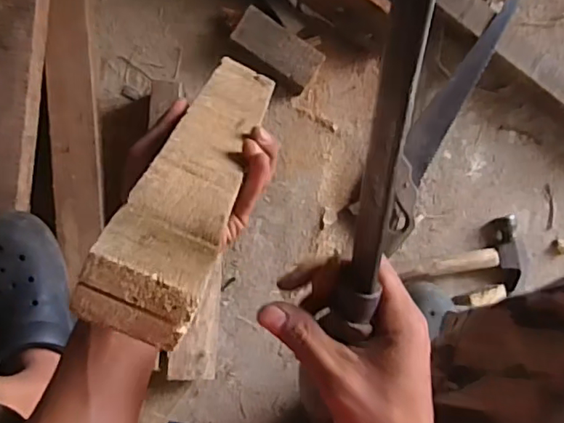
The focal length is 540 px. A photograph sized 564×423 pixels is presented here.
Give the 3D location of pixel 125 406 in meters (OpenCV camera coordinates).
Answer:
(-0.102, 0.127, 0.348)

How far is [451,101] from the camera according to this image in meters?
0.78

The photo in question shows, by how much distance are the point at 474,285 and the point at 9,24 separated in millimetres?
728

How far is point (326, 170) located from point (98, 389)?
51.8cm

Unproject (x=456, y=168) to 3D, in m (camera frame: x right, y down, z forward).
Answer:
(0.271, -0.067, 0.831)

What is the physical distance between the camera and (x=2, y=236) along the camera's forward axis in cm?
59.1

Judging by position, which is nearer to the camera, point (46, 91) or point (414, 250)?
point (46, 91)

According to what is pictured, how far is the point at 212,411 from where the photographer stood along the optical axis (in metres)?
0.75

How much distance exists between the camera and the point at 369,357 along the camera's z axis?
296mm

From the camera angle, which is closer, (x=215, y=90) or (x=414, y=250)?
(x=215, y=90)

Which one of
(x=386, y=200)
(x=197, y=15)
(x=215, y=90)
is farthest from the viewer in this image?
(x=197, y=15)

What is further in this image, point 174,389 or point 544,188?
point 544,188

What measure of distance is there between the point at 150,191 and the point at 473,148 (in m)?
0.65

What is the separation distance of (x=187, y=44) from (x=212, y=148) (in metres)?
0.45

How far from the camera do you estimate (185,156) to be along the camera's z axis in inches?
13.87

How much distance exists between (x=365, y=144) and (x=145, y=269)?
59.9 cm

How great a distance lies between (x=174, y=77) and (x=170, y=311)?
0.57m

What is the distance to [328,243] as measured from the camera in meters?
0.79

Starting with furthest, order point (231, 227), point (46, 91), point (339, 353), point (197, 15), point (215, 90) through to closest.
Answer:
point (197, 15), point (46, 91), point (215, 90), point (231, 227), point (339, 353)

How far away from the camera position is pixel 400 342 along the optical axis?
0.972ft

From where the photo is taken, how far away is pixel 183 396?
2.431 ft

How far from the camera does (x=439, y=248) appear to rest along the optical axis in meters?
0.82

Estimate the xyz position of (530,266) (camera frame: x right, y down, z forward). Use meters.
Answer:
(0.379, 0.084, 0.818)
